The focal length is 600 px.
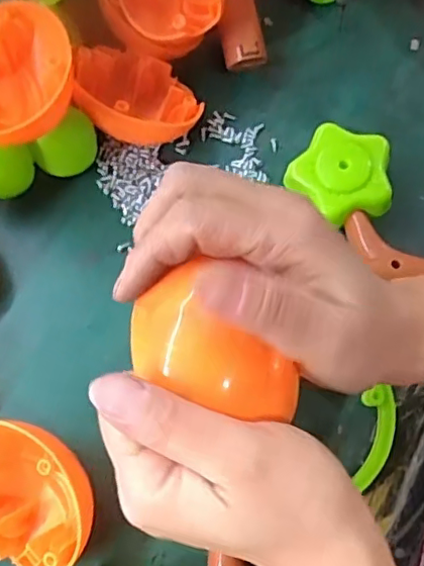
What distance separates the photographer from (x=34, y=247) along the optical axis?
0.415 m

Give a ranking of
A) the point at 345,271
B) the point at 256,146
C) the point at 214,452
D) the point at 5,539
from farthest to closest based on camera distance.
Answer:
the point at 256,146 → the point at 5,539 → the point at 345,271 → the point at 214,452

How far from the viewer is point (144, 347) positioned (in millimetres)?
210

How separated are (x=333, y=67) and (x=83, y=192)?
0.677ft

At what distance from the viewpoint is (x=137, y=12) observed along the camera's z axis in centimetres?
42.4

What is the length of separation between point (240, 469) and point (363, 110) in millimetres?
333

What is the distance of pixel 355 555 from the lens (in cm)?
19.5

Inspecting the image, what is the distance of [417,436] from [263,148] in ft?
0.723

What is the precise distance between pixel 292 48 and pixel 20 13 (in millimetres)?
196

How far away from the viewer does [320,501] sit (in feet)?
0.628

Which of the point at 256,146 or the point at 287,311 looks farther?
the point at 256,146

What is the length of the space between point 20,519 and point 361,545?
221mm

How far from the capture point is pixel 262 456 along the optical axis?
0.188 metres

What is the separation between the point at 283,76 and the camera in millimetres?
449

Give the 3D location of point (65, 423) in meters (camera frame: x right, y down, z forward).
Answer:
(-0.090, 0.088, 0.368)

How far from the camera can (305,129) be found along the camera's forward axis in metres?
0.434

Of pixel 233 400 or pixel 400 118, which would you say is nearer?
pixel 233 400

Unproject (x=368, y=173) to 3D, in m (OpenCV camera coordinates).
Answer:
(0.100, -0.068, 0.383)

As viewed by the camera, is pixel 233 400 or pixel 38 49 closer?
pixel 233 400

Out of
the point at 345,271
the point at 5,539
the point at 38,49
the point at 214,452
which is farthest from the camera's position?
the point at 38,49

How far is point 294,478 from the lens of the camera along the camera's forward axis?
0.622ft

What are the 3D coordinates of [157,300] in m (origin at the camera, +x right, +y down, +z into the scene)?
(-0.019, 0.007, 0.212)
